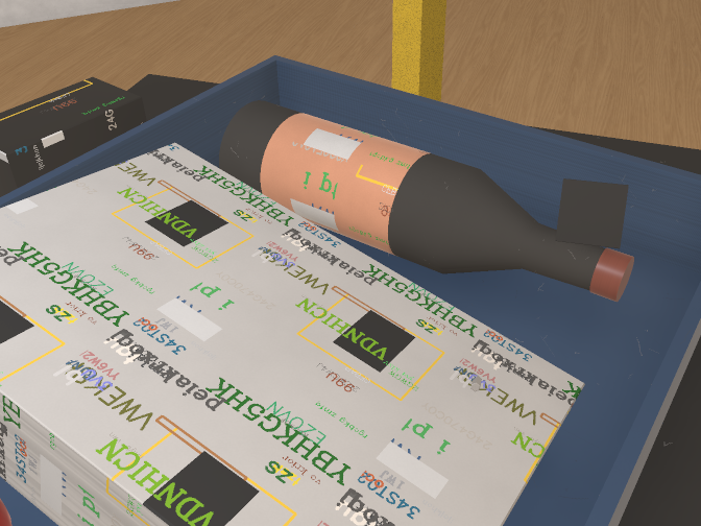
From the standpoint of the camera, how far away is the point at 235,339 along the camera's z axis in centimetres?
34.0

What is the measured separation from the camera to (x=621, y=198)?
17.81 inches

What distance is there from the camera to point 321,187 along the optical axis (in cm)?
52.2

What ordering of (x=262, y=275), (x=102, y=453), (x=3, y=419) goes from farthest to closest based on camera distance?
(x=262, y=275)
(x=3, y=419)
(x=102, y=453)

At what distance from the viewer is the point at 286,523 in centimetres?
27.1

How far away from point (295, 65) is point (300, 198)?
160 millimetres

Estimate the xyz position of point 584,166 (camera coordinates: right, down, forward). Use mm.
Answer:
(168, -69, 528)

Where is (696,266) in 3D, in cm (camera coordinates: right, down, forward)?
(24.5, 0.3, 51.8)

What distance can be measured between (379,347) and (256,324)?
5.9cm

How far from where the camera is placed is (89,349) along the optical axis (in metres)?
0.316

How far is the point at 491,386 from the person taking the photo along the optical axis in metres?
0.353

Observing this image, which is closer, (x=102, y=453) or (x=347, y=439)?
(x=102, y=453)

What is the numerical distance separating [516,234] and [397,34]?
1.614 m

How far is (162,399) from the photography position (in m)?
0.304

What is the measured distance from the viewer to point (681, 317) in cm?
48.5

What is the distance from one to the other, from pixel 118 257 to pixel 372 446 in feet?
0.508

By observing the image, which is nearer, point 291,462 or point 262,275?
point 291,462
